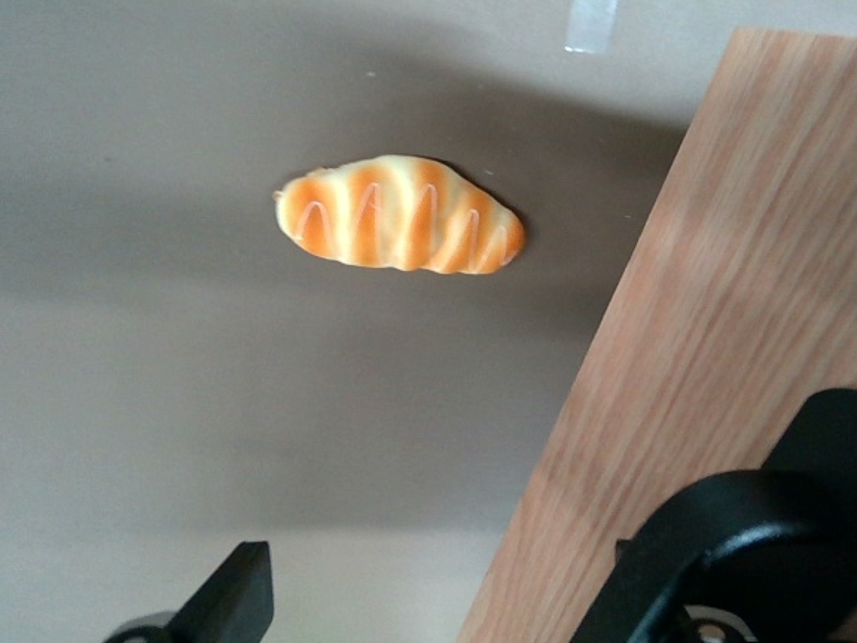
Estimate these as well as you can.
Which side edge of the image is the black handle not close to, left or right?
left
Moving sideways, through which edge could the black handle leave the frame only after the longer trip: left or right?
left
